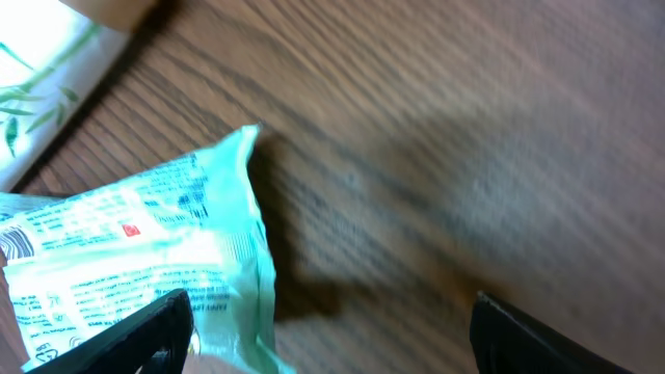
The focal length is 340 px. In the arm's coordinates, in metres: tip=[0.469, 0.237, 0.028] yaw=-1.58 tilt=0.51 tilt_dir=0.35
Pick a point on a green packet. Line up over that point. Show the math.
Green packet: pixel (158, 234)
Going straight down, the gripper lands at: (346, 281)
Error right in the picture ≈ -0.063 m
Error up in the picture ≈ 0.019 m
Picture right, in the arm's axes = (cos(yaw), sin(yaw)) = (cos(-1.58), sin(-1.58)) = (-0.009, -1.000)
Picture up, in the arm's axes = (-sin(yaw), cos(yaw)) = (1.000, -0.009)
Move = error right · picture right + error up · picture up = -0.063 · (-0.009, -1.000) + 0.019 · (1.000, -0.009) = (0.020, 0.063) m
Goal = tip + move = (0.469, 0.237) + (0.020, 0.063) = (0.489, 0.300) m
Distance to move = √(0.020² + 0.063²) = 0.066 m
Lined up before the move (within 0.02 m)? 0.066 ≥ 0.02, so no
